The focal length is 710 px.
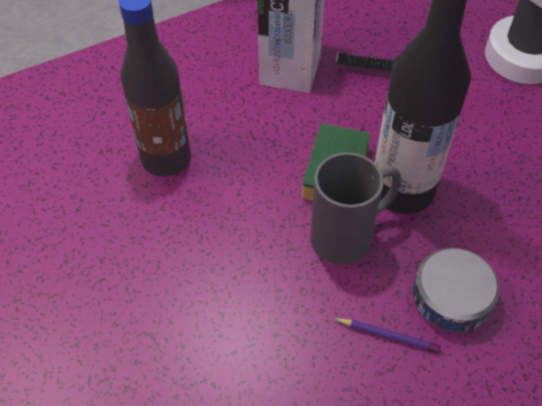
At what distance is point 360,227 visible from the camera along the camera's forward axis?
28.36 inches

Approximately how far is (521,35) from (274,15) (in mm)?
322

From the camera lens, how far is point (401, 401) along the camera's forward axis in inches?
27.02

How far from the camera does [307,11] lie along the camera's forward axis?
0.82 metres

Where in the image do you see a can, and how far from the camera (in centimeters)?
(455, 289), 71.8 centimeters

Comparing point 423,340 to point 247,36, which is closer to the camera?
point 423,340

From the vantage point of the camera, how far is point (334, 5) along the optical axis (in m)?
1.02

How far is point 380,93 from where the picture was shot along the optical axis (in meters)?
0.93

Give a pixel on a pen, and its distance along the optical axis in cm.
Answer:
(391, 335), 71.8 cm

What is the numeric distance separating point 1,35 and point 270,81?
1.66 m

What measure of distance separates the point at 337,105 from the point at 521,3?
26.0 centimetres

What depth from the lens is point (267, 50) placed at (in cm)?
88.2

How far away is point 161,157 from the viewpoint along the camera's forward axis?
818mm

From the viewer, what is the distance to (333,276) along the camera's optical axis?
30.22 inches

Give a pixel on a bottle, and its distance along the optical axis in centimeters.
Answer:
(153,90), 73.4 centimeters

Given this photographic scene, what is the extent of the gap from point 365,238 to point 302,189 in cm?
10.6

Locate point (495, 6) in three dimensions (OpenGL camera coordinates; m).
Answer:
(0.324, 0.284, -1.025)

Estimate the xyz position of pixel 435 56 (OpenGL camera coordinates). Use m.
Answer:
(0.148, 0.132, -0.641)

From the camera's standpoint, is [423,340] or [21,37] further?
[21,37]
